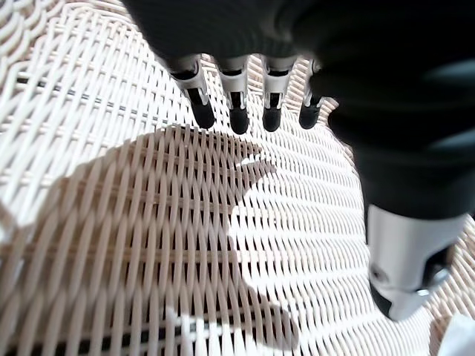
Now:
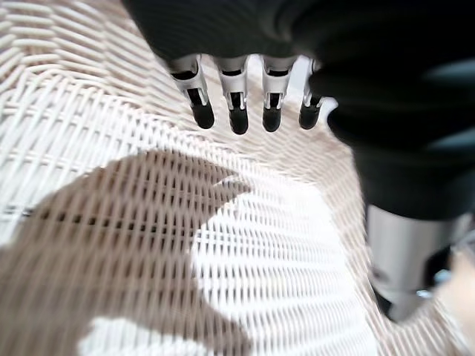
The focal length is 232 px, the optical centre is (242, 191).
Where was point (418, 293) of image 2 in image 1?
on the gripper
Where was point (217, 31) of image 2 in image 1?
on the gripper
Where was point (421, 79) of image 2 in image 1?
on the gripper
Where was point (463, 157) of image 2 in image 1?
on the gripper
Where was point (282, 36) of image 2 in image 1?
on the gripper
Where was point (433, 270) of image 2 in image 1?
on the gripper
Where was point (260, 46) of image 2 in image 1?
on the gripper
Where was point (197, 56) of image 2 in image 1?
on the gripper
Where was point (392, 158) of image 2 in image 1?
on the gripper
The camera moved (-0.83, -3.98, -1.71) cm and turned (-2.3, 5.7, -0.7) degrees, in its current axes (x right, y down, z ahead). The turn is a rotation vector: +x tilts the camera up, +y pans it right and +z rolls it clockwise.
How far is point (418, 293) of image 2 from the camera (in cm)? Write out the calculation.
Same point in image 1: it moves with the camera, so can't triangulate
Depth ≈ 6.9 cm
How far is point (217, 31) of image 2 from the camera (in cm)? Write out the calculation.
Same point in image 1: it moves with the camera, so can't triangulate
Depth ≈ 6.5 cm
